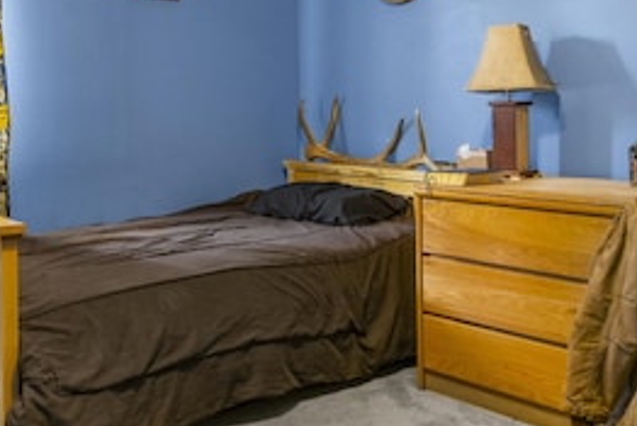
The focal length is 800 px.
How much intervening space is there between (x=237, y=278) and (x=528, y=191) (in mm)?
1012

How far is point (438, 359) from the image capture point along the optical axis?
10.0 feet

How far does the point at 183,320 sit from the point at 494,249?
42.7 inches

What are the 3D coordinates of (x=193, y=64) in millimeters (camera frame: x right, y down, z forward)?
(-643, -759, 3975)

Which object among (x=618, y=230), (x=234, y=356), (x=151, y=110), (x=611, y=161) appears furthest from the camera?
(x=151, y=110)

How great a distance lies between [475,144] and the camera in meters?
3.67

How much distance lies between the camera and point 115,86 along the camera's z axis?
3.68 m

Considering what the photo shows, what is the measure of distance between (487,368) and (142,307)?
123 centimetres

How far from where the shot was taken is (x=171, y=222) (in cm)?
358

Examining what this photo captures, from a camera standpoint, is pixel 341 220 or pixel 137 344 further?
pixel 341 220

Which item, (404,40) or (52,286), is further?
(404,40)

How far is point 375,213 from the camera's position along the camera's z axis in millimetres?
3540

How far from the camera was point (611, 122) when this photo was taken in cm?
317

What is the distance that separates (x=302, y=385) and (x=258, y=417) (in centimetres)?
19

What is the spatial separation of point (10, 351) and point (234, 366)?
793mm

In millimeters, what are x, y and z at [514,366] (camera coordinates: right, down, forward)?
(643, 497, 2808)

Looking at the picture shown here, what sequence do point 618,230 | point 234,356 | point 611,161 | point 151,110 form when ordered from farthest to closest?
point 151,110 → point 611,161 → point 234,356 → point 618,230

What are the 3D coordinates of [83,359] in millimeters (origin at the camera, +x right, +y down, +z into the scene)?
(-647, 394, 2206)

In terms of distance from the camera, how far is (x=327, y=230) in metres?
3.37

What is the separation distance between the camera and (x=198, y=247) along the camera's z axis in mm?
2991

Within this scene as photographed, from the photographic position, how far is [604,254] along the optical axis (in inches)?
85.4

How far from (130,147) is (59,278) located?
56.3 inches

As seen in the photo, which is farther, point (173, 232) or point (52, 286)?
point (173, 232)
